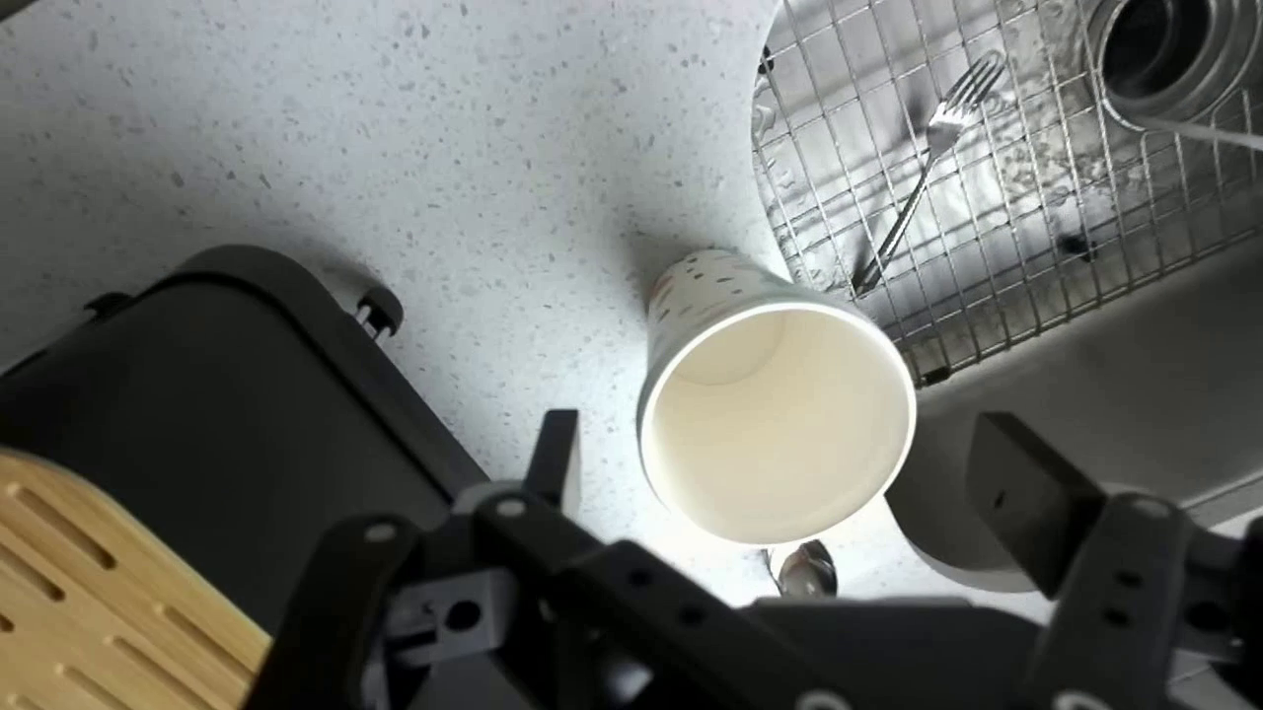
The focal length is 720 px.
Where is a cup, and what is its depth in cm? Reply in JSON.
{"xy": [775, 404], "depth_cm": 31.4}
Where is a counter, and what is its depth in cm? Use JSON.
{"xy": [493, 149], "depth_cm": 29.6}
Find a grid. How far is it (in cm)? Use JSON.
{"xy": [997, 227], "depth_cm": 58.3}
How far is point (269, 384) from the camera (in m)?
0.20
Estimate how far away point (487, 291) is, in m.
0.32
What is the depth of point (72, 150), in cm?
28.2
